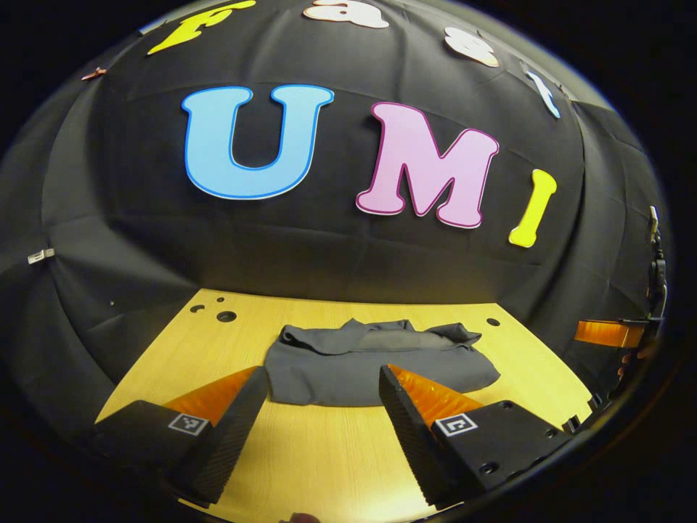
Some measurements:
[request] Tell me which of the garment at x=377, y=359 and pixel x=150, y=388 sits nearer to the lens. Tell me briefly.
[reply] Depth-wise, of the garment at x=377, y=359 and pixel x=150, y=388, the nearer is pixel x=150, y=388.
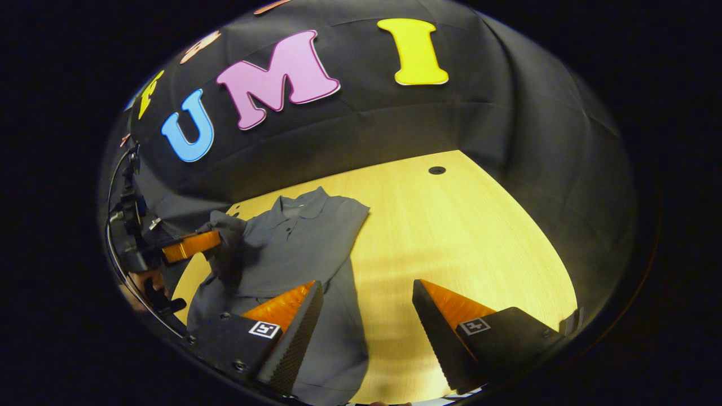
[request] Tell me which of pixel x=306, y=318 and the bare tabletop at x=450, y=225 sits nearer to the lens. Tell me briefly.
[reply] Depth-wise, of pixel x=306, y=318 and the bare tabletop at x=450, y=225, the nearer is pixel x=306, y=318.
